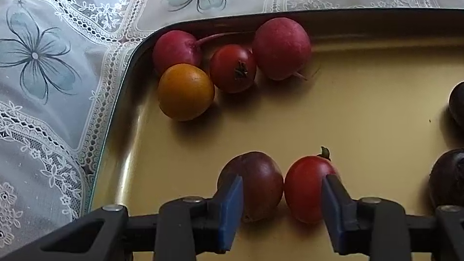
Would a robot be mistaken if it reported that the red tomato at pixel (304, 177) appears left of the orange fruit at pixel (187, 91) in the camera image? yes
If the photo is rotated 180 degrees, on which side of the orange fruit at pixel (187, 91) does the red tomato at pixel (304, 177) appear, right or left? left
